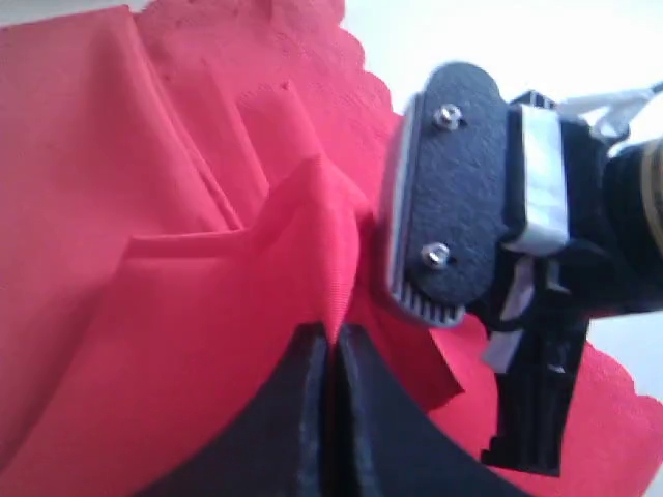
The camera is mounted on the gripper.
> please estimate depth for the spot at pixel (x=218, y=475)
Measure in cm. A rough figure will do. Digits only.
6
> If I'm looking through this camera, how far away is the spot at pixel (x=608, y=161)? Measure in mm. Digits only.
151
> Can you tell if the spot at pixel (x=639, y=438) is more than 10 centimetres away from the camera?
Yes.
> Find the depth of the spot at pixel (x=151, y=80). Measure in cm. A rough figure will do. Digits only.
28
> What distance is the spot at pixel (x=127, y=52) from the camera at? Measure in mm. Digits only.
285
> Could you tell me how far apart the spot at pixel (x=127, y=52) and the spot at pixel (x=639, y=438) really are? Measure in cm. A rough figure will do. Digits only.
35
